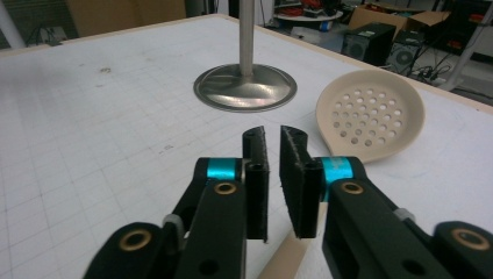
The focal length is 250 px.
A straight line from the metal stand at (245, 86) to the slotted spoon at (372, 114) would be seventeen centimetres long.
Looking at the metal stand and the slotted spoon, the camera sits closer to the slotted spoon.
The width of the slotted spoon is ten centimetres.
